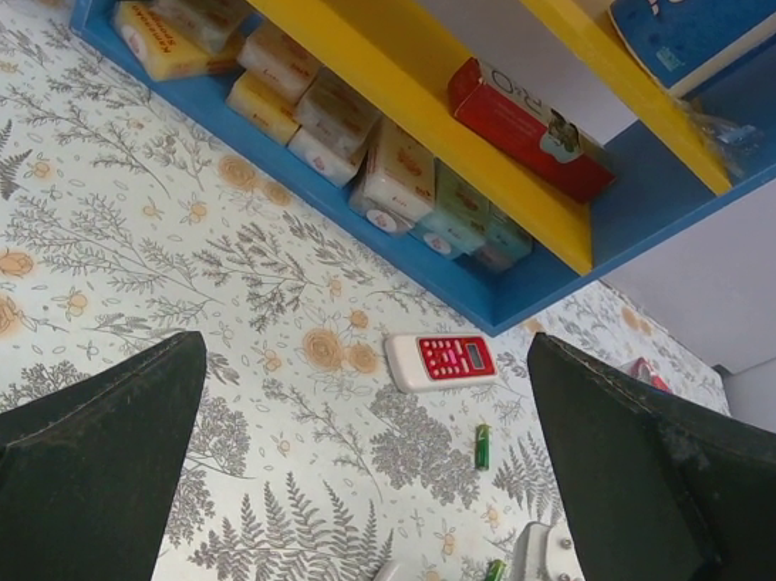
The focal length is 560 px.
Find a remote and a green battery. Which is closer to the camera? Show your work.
Remote: at (427, 361), depth ~ 51.7 cm
Green battery: at (495, 570), depth ~ 45.9 cm
Comparison: 45.9 < 51.7
Closer: green battery
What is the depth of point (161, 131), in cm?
48.2
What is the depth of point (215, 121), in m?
0.513
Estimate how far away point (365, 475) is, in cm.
43.7
